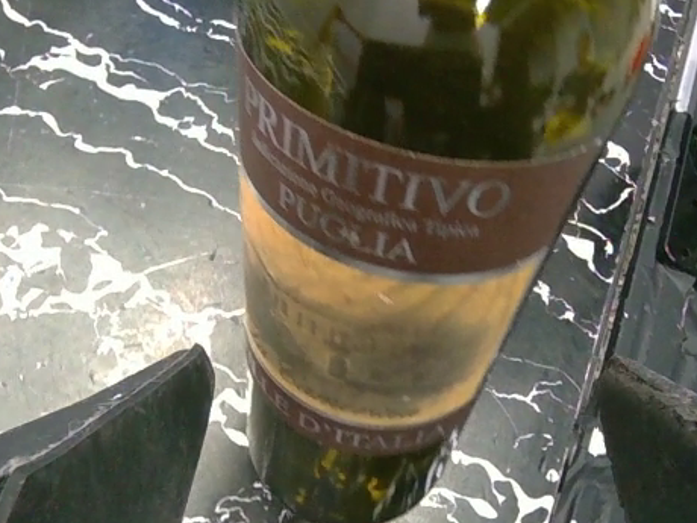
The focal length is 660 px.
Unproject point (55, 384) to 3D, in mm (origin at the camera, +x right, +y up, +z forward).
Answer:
(-123, -52, 285)

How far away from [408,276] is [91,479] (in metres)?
0.061

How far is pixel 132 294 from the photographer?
0.308 m

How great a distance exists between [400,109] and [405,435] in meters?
0.096

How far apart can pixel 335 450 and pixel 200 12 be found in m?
0.289

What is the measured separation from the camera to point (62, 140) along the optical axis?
33.0 cm

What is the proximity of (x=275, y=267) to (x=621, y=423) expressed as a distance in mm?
78

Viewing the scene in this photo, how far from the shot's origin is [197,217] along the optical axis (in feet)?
1.084

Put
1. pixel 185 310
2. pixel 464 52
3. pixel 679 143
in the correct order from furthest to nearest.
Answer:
pixel 679 143 > pixel 185 310 > pixel 464 52

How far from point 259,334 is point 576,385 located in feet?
0.784

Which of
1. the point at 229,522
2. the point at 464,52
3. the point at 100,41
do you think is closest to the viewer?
the point at 464,52

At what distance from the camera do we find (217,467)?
0.287 m

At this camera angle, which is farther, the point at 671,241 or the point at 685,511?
the point at 671,241

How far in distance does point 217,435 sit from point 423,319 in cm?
19.0

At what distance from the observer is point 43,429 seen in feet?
0.338

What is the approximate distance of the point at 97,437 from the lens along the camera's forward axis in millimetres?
101

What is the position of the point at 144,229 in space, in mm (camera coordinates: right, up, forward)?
(-96, 15, 322)

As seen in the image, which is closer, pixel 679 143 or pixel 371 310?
pixel 371 310

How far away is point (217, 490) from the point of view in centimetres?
28.3

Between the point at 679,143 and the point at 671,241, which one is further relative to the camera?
the point at 679,143

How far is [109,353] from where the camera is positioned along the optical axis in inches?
11.63

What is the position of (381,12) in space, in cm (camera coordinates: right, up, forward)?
(0.5, 3.4, 9.2)

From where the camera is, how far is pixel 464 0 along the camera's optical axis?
9.0 centimetres
